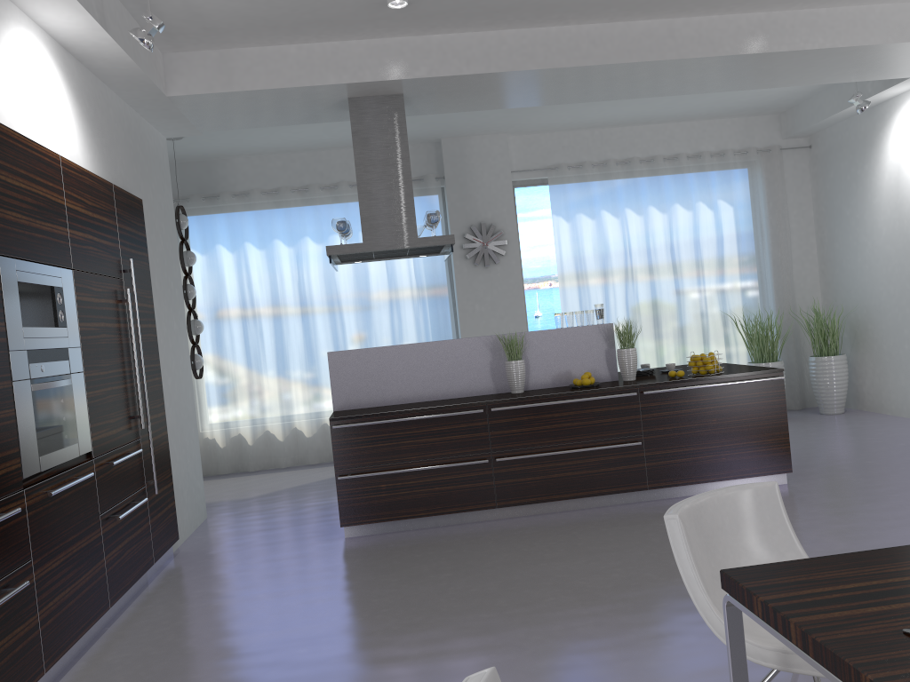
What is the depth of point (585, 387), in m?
5.852
